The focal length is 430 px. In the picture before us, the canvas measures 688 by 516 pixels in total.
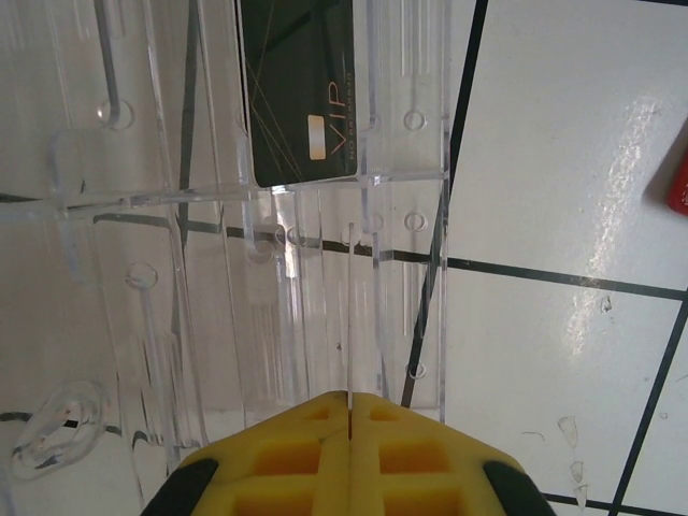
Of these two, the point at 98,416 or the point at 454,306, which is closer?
the point at 454,306

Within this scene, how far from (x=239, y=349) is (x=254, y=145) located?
11.3 cm

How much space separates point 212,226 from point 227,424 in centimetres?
8.8

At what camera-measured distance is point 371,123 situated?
0.503 ft

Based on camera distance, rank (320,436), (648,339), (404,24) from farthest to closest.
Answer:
(648,339)
(404,24)
(320,436)

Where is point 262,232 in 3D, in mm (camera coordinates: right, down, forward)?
(-31, -11, 166)

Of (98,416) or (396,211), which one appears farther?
(98,416)

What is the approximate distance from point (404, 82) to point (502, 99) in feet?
0.116

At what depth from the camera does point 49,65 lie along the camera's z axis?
0.510ft

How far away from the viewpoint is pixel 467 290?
0.167 meters

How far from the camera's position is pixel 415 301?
0.169 meters

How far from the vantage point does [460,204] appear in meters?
0.160

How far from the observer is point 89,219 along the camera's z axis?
16.8cm

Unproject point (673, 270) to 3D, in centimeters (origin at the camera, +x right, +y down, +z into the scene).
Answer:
(12.7, 0.4, 16.1)

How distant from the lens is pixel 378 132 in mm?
154

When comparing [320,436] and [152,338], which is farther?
[152,338]

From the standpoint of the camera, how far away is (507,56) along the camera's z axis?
0.147m

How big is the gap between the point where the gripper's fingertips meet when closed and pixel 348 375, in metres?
0.082

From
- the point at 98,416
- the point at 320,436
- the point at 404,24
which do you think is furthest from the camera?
the point at 98,416

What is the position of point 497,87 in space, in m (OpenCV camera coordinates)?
(0.055, -0.061, 0.149)

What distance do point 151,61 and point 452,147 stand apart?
0.373ft

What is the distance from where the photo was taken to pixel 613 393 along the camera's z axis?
0.572 feet

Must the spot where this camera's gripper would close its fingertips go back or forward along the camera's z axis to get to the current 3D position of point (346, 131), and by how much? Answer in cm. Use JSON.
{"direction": "forward", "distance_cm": 2.6}

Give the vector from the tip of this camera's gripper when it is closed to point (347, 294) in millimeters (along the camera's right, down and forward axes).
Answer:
(1, -21, 76)

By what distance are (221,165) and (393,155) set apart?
6.5 cm

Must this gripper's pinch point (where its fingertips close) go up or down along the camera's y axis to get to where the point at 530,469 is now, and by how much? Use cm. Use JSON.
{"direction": "down", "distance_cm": 5.7}

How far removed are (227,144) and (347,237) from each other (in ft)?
0.186
